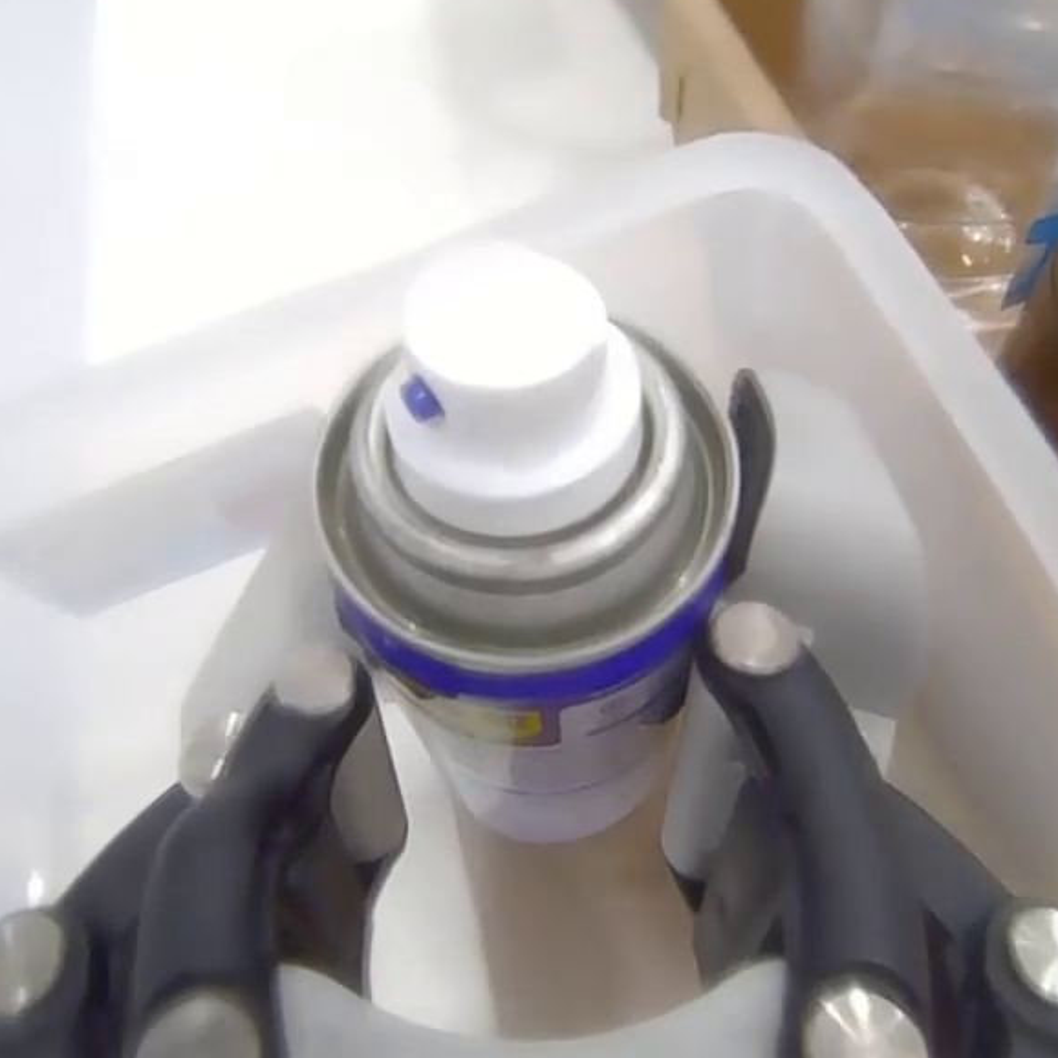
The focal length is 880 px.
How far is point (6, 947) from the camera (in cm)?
6.9
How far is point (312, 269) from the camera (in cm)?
25.4
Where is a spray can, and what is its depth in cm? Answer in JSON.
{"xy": [524, 484], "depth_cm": 7.6}
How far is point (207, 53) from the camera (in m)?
0.313
